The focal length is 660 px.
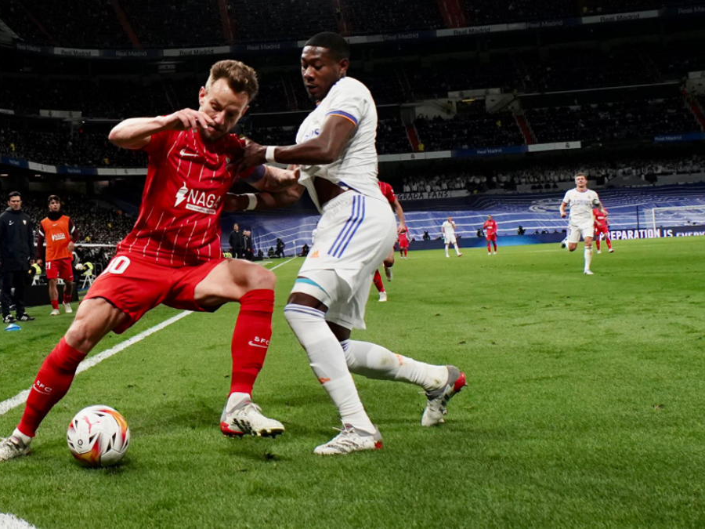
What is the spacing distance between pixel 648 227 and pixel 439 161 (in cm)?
1851

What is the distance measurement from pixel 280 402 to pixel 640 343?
361 cm

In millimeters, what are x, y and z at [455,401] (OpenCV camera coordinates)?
(679, 907, 4390)

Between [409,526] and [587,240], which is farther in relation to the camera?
[587,240]

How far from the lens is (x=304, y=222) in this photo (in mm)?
46363

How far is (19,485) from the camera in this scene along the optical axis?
9.38ft

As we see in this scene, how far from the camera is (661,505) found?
242 centimetres

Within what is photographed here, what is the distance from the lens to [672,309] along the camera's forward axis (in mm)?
8572

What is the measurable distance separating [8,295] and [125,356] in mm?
6135

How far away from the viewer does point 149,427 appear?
3.90 meters

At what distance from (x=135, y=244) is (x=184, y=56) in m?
49.3

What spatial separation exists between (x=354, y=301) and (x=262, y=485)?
3.94 ft

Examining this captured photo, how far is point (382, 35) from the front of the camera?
50307 mm

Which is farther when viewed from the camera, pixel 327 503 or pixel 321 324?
pixel 321 324

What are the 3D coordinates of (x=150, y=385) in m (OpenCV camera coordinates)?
(-1.61, 0.96, 5.17)

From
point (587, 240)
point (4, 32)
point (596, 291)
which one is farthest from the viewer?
point (4, 32)

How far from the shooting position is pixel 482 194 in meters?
51.3

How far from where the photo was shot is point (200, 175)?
399 cm

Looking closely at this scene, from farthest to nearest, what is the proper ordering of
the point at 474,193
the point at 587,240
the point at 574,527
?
1. the point at 474,193
2. the point at 587,240
3. the point at 574,527

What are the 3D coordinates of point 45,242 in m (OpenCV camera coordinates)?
(-6.30, -0.45, 13.23)

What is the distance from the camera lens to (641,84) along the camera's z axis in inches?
2011

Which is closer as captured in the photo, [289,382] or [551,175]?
[289,382]

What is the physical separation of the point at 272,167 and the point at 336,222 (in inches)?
39.7
